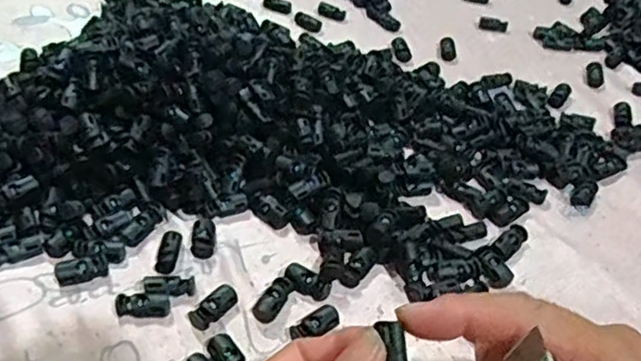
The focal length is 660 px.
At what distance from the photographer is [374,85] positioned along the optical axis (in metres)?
0.501

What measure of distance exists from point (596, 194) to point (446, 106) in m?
0.126

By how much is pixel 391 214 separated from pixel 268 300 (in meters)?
0.098

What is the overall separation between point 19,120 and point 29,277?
0.105 metres

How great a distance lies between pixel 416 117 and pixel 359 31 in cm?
14.9

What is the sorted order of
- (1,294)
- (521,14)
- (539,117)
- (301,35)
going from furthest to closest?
(521,14)
(301,35)
(539,117)
(1,294)

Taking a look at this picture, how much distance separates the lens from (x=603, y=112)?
0.533m

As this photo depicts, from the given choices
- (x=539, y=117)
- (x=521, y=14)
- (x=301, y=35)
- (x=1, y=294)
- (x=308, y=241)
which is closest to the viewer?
(x=1, y=294)

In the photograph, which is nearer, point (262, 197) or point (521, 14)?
point (262, 197)

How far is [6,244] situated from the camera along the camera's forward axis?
374 mm

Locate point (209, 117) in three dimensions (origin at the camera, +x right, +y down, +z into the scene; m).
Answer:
(-0.073, -0.041, 0.441)

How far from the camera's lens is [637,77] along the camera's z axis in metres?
0.572

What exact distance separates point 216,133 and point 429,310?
244 millimetres

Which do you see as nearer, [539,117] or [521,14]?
[539,117]

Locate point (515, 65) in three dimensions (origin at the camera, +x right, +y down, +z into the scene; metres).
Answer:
(0.170, -0.101, 0.576)

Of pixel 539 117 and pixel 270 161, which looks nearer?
pixel 270 161

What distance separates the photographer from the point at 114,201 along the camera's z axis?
40.6cm

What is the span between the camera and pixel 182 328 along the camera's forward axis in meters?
0.348

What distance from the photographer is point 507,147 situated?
46.9 cm

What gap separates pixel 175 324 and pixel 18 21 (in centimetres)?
35.1

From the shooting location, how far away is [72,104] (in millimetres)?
419

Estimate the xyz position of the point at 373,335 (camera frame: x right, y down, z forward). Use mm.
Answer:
(19, 56, 236)

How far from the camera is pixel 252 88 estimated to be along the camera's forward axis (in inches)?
17.69
